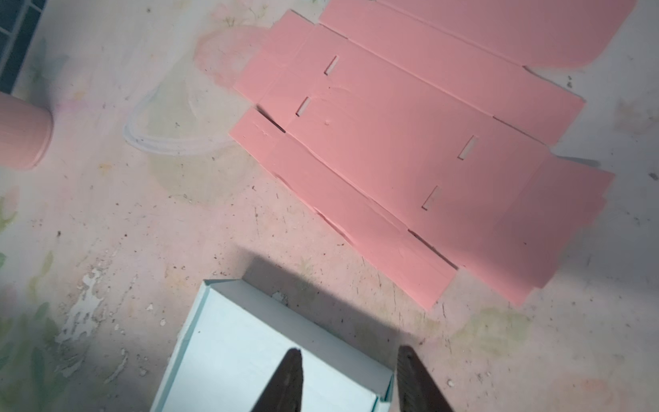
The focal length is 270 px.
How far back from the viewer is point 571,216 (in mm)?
172

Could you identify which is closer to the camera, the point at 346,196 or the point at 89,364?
the point at 346,196

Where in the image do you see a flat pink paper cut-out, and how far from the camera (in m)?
(412,130), 0.221 m

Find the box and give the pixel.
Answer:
(262,363)

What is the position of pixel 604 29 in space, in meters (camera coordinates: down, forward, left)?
(-0.120, 0.184, -0.199)

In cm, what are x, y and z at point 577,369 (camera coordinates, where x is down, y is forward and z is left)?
(9.5, 15.8, -15.4)

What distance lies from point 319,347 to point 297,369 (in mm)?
115

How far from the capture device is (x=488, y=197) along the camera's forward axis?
0.192 meters

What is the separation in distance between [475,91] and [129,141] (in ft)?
1.266

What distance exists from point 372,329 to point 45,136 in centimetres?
50.8

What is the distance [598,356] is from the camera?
15.5 centimetres

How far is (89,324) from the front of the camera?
31.5 cm

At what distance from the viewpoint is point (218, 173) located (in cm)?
28.8

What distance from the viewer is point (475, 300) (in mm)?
184

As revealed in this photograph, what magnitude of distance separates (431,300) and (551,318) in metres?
0.075

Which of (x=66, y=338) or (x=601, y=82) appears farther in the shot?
(x=66, y=338)

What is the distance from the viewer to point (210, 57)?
325 millimetres

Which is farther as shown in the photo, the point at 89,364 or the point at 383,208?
the point at 89,364

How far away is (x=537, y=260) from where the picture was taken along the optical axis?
17.4 cm
